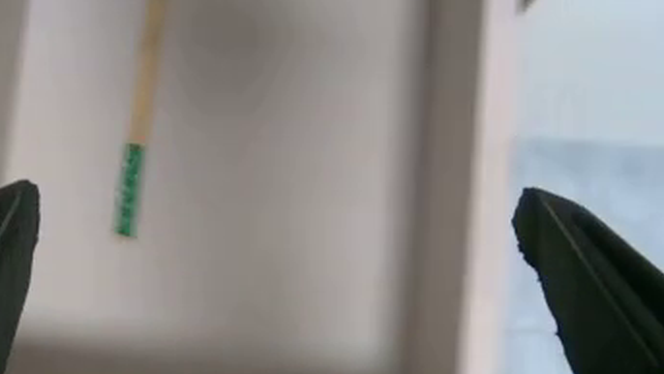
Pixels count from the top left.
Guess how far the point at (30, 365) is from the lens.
~45.9cm
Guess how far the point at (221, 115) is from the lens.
~49.9cm
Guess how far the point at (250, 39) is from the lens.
~50.6cm
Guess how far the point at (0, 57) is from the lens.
~45.4cm
